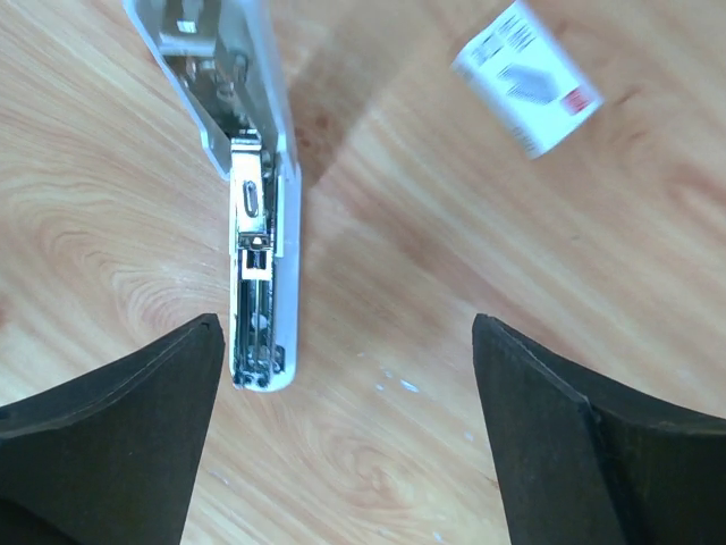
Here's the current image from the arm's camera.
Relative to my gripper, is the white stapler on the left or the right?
left
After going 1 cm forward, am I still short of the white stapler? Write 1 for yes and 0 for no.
1
